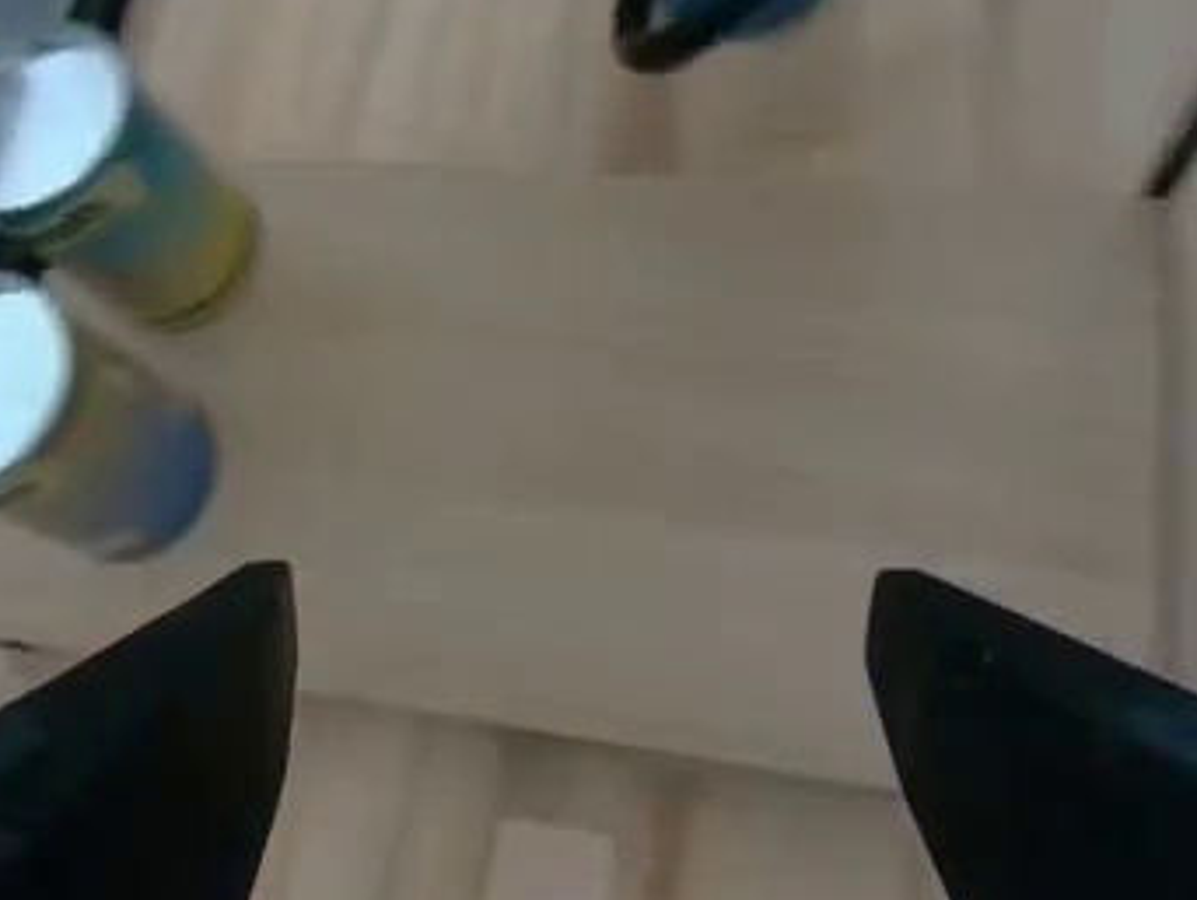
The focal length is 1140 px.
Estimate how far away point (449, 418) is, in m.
0.395
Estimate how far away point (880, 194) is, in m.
0.387
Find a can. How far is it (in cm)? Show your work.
Position in the image: (19, 421)
Opposite edges: (6, 513), (72, 321)
Size in the image = sqrt((72 - 6)^2 + (513 - 321)^2) = 203 px
Actual size ≈ 5.9 cm
Distance from the camera = focal length * actual size / size in the image = 1140 * 5.9 / 203 = 33.1 cm
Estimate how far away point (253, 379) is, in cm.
41.6
